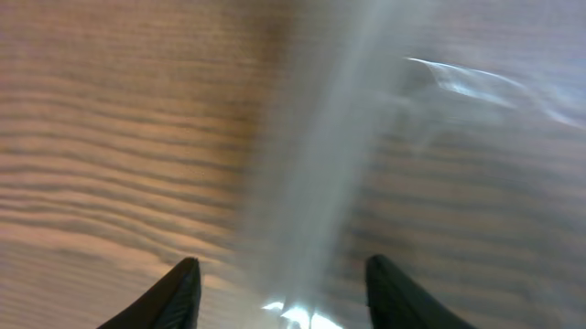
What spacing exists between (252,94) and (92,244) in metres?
0.114

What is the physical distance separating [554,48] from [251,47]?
0.472ft

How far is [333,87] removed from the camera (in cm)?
14.7

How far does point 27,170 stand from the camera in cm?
16.4

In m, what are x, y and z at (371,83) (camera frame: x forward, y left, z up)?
(0.145, -0.037, 0.040)

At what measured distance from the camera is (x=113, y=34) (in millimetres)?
168

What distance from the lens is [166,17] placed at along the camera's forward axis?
0.165 metres

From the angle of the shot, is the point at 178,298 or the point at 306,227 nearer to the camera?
the point at 178,298

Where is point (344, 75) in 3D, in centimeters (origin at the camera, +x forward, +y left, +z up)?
(14.7, -2.5, 4.4)

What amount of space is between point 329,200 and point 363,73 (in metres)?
0.065

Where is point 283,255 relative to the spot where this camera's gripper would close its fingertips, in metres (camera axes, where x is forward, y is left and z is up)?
(0.045, 0.005, -0.009)

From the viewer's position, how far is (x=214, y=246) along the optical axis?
0.145m

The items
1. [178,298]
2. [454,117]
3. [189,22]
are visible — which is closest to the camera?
[178,298]

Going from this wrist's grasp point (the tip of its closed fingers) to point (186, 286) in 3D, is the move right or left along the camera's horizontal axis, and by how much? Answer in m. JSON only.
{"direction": "left", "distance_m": 0.027}

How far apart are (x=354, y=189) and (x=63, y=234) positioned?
154 mm

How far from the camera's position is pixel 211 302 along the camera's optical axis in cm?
14.2

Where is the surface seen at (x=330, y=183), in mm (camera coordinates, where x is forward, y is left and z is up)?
(142, -17, -9)

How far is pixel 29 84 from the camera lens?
0.171 metres

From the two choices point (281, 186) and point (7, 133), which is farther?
point (7, 133)

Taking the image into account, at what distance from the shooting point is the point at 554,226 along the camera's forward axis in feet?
0.416

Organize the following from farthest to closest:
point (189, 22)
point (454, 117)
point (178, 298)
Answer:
point (189, 22) > point (454, 117) > point (178, 298)

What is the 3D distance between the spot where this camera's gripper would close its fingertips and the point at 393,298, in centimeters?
3.4

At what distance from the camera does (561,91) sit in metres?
0.133

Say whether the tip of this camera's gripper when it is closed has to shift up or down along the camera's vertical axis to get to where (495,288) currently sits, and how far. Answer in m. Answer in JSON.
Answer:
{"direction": "down", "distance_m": 0.020}

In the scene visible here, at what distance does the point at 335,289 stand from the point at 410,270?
0.113 feet

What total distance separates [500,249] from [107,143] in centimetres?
19.9

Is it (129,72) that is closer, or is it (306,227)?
(306,227)
